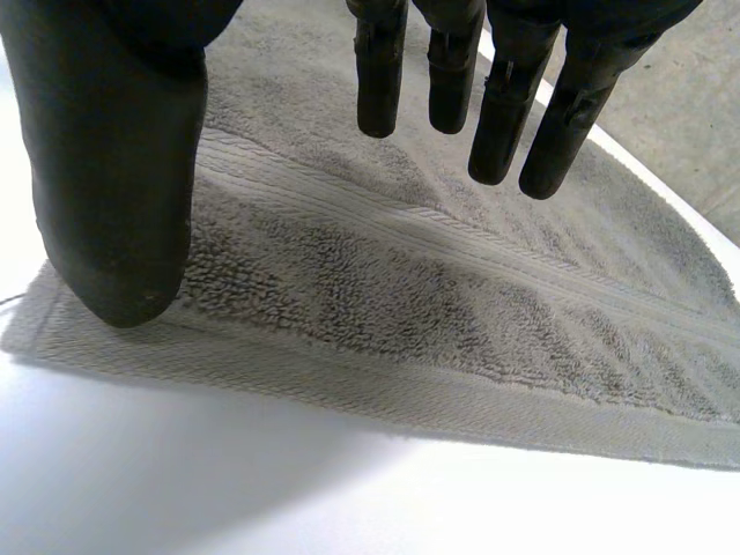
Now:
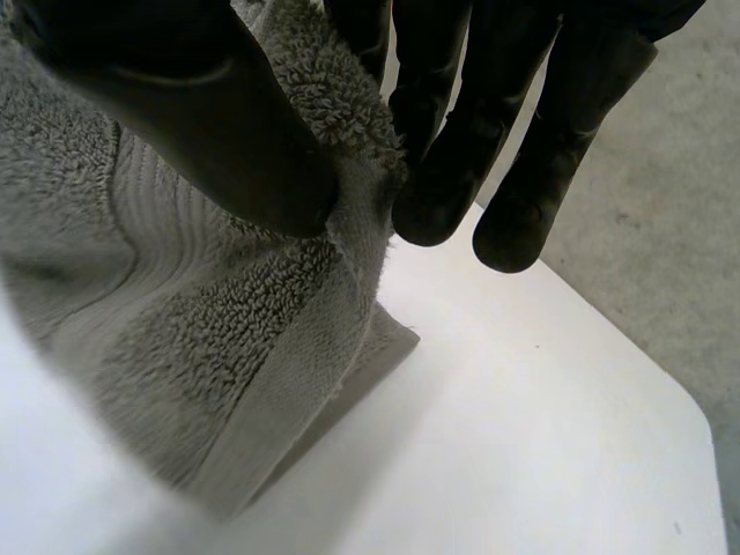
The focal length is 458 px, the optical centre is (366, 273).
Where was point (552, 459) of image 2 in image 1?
out of view
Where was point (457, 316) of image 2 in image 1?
out of view
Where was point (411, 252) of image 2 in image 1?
out of view
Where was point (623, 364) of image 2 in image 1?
out of view
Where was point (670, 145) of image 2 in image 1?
out of view
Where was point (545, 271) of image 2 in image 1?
out of view
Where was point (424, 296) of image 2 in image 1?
out of view
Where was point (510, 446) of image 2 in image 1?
out of view
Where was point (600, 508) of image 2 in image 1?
out of view
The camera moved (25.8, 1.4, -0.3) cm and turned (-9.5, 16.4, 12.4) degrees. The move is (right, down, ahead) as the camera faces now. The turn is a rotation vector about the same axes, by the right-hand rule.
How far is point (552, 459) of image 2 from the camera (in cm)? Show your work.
In image 1: out of view, so can't triangulate
Depth by eye ≈ 33.4 cm
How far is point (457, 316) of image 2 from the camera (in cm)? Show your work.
In image 1: out of view, so can't triangulate
Depth by eye ≈ 39.9 cm
